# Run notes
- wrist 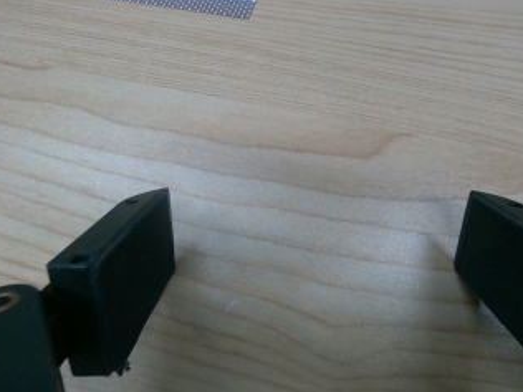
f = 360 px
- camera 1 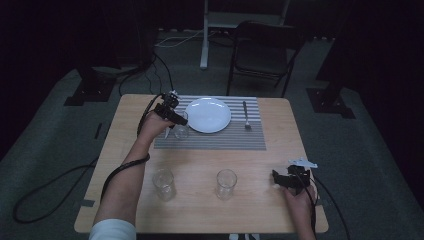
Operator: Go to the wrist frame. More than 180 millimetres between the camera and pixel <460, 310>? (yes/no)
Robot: No.
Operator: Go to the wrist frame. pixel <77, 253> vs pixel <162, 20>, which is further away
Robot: Pixel <162, 20>.
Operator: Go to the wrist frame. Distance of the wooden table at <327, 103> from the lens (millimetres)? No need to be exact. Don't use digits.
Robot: One hundred sixty-five millimetres.
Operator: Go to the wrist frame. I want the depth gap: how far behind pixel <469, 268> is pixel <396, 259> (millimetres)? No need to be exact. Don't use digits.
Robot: Thirty-seven millimetres.
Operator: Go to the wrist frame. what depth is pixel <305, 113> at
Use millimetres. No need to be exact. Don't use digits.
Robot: One hundred sixty-four millimetres.
